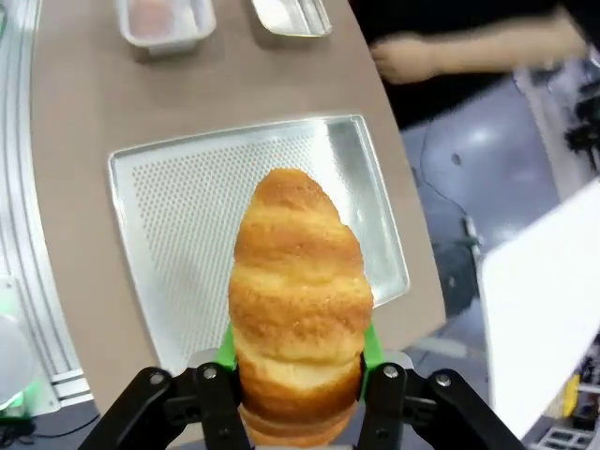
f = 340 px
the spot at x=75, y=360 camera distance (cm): 45.7
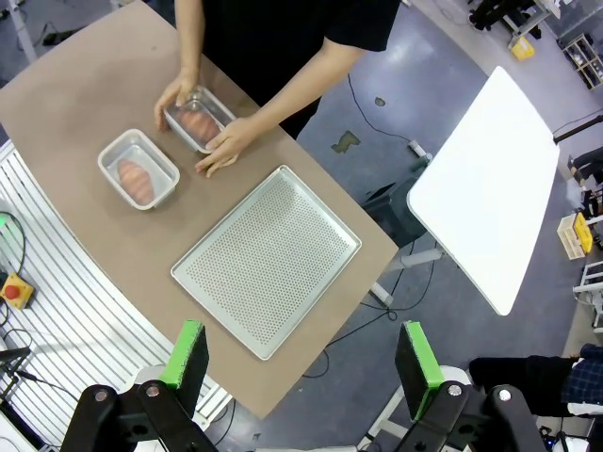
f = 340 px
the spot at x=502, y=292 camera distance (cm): 108.4
